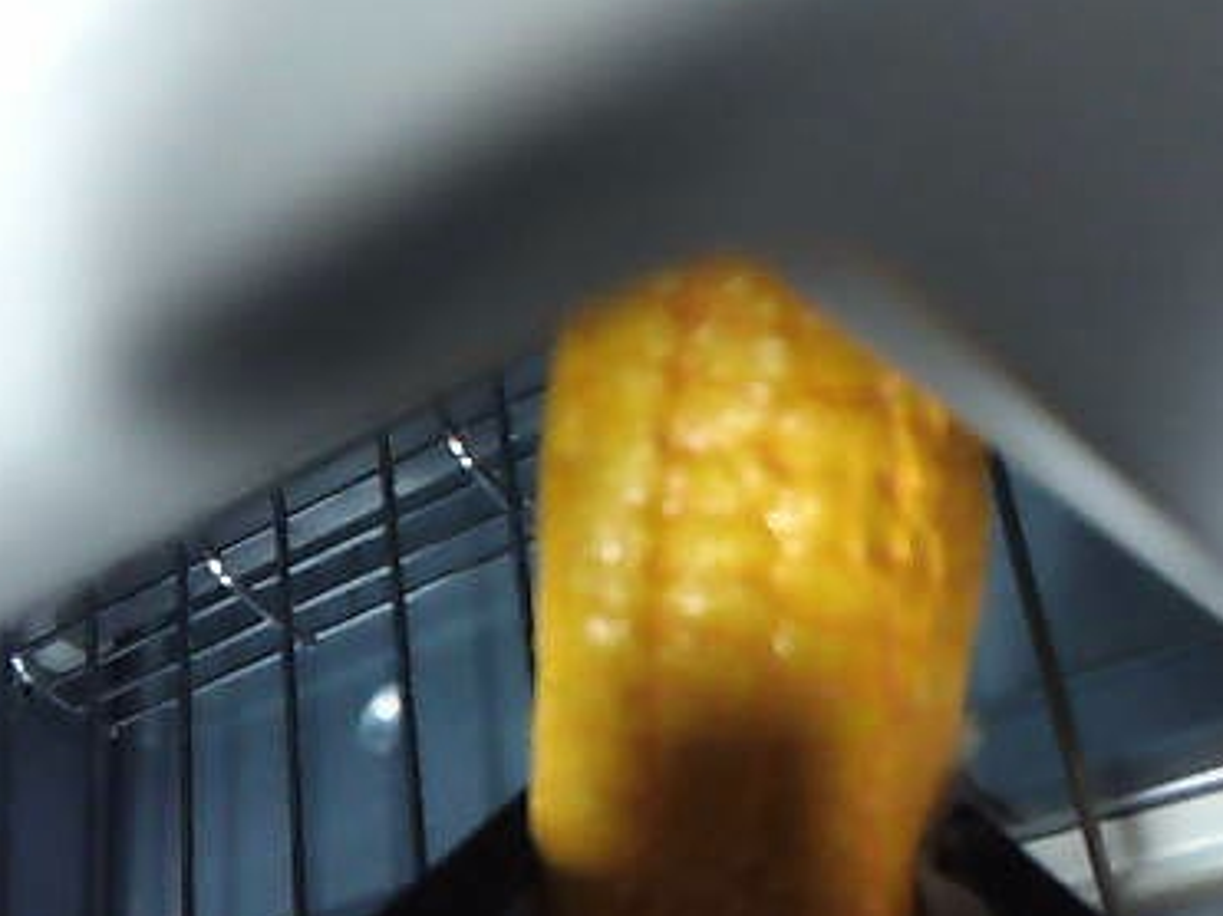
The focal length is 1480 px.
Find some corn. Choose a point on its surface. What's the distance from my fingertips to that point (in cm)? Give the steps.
Where the fingertips would meet: pixel (740, 821), depth: about 13.4 cm
Corn: pixel (763, 515), depth: about 10.1 cm
Forward = object depth - fingertip depth = 10.1 - 13.4 = -3.3 cm
Right of the fingertips: about 0.2 cm
Down from the fingertips: about -2.7 cm
Straight-line distance = sqrt(forward^2 + right^2 + down^2) = sqrt((-3.3)^2 + 0.2^2 + (-2.7)^2) = 4.3 cm
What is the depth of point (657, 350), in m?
0.101
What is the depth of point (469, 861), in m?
0.110
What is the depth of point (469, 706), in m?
0.292
